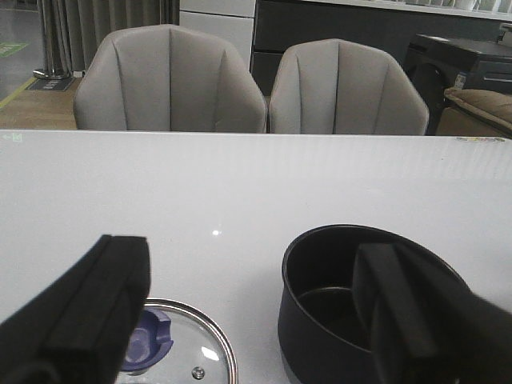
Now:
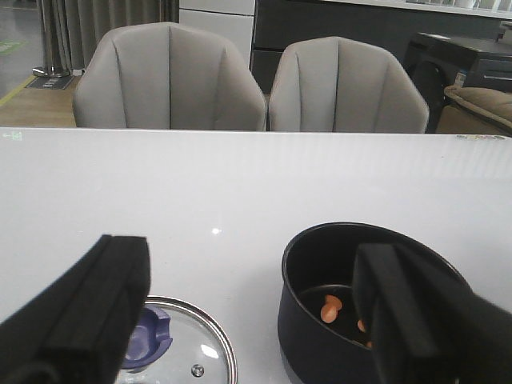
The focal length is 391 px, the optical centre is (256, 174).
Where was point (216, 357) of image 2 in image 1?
[216, 359]
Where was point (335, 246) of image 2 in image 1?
[335, 248]
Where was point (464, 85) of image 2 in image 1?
[464, 86]
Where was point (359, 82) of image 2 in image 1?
[359, 84]
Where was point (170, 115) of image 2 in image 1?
[171, 117]
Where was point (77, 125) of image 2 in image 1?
[77, 127]
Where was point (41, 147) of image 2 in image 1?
[41, 149]
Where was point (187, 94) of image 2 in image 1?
[187, 96]
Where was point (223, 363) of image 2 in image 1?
[224, 365]
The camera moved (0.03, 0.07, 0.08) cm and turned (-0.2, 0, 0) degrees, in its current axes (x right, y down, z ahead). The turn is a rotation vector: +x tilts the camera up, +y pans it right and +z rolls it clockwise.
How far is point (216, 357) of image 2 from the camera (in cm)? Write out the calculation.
In image 1: (216, 359)
Lens distortion: small
Corrected for the turn = (216, 359) rotated by (0.2, 0, 0) degrees = (216, 357)
Shift in x = 216 - 216 = 0 px, too small to triangulate
Depth by eye ≈ 36.2 cm
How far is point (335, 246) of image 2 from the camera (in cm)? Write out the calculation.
In image 1: (335, 248)
Lens distortion: small
Corrected for the turn = (335, 248) rotated by (0.2, 0, 0) degrees = (335, 247)
Shift in y = 247 - 246 = 1 px, too small to triangulate
Depth by eye ≈ 43.2 cm
